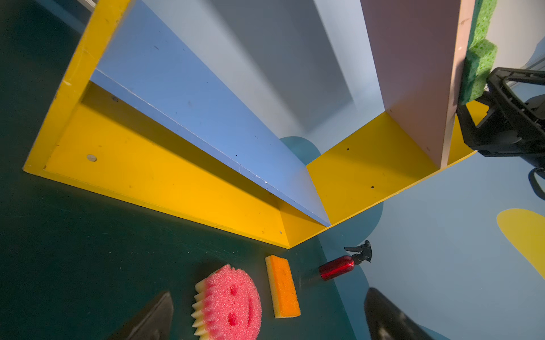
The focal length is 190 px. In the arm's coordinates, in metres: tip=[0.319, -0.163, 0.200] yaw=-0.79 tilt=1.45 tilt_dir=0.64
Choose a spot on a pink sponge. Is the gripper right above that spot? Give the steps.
Pink sponge: pixel (230, 303)
Spot straight below the gripper: below the image
Offset right in the image ≈ 0.103 m
Offset up in the image ≈ 0.074 m
Image right, in the arm's axes = (cos(yaw), sin(yaw)) = (cos(-0.79), sin(-0.79)) = (0.704, -0.710)
Image up, in the arm's axes = (-sin(yaw), cos(yaw)) = (0.710, 0.704)
Move = offset right × image right + offset up × image up = 0.103 × (0.704, -0.710) + 0.074 × (0.710, 0.704) = (0.125, -0.021) m
Goal = tip + move = (0.319, -0.163) + (0.125, -0.021) = (0.444, -0.184) m
Distance to move = √(0.125² + (-0.021)²) = 0.127 m
Lined up (within 0.02 m)? 0.127 ≥ 0.02, so no
